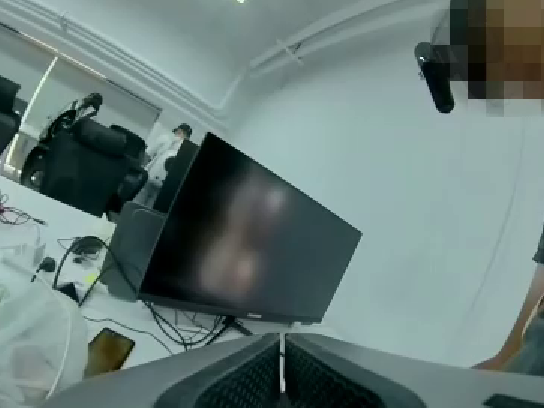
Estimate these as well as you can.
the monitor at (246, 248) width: 36.1 centimeters.
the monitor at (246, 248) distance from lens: 52.1 centimeters.
